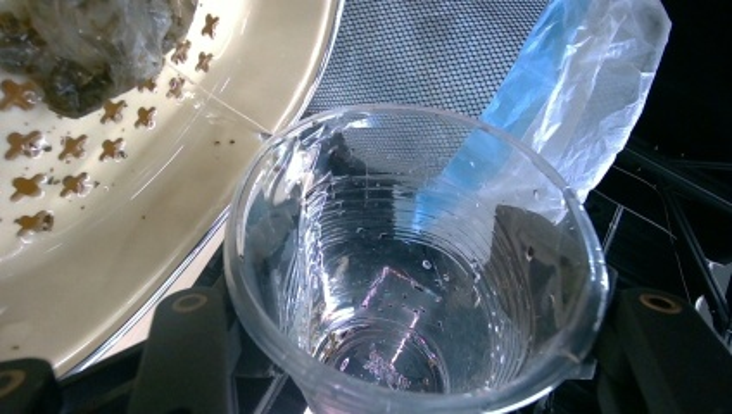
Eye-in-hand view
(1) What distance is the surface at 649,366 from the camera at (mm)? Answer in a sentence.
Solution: From the viewpoint of this photo, the surface at 649,366 is 54 millimetres away.
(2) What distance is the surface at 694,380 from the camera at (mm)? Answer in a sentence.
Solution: From the viewpoint of this photo, the surface at 694,380 is 50 millimetres away.
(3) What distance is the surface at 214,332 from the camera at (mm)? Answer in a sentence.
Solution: From the viewpoint of this photo, the surface at 214,332 is 59 millimetres away.
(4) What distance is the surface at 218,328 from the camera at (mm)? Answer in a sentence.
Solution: From the viewpoint of this photo, the surface at 218,328 is 60 millimetres away.
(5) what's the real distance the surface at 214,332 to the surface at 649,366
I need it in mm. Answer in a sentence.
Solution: The estimated distance from the surface at 649,366 to the surface at 214,332 is 65 millimetres.
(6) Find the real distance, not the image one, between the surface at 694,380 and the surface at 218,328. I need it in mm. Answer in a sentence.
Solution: In the real scene, the surface at 694,380 and the surface at 218,328 are separated by 69 millimetres, point to point.
